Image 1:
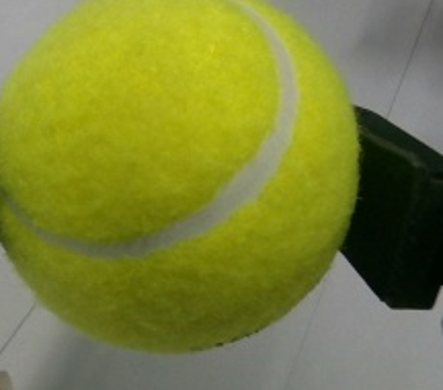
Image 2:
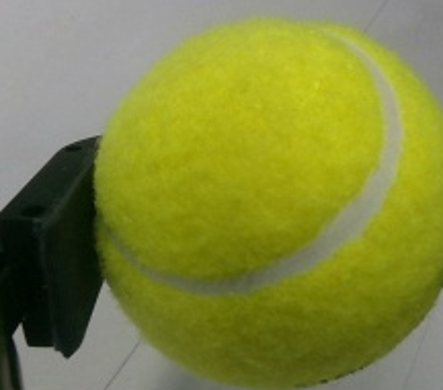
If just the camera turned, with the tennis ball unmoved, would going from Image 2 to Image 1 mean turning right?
yes

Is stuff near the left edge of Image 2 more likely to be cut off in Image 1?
yes

